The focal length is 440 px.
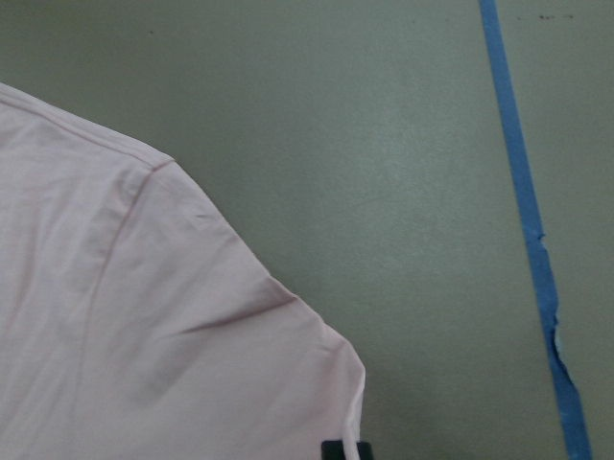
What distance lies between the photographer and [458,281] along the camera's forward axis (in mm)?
214

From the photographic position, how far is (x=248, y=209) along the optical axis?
23.5 cm

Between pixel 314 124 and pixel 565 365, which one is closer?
pixel 565 365

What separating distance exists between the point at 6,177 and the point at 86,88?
7.1 cm

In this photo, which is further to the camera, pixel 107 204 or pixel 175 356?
pixel 107 204

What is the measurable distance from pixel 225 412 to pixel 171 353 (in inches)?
1.48

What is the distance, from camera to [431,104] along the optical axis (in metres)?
0.256

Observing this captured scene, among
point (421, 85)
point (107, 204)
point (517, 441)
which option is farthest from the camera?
point (421, 85)

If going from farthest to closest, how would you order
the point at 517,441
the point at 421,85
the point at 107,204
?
the point at 421,85 → the point at 107,204 → the point at 517,441

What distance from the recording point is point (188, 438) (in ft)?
0.629

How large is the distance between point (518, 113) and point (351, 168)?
3.97 inches

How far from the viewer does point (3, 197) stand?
244 millimetres

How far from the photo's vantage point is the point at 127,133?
25.8 cm

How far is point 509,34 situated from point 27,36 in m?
0.312

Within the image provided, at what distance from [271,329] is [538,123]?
0.605 ft

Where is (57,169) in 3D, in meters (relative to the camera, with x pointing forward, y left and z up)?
(0.250, 0.142, 0.034)

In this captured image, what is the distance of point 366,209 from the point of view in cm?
23.1

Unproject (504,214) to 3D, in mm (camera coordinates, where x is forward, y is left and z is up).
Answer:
(227, -100, 7)

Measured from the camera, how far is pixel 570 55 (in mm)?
266

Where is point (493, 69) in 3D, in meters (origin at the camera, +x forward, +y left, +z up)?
(0.264, -0.110, 0.095)

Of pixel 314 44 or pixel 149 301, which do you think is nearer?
pixel 149 301

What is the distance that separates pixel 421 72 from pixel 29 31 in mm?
259

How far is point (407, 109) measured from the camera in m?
0.255
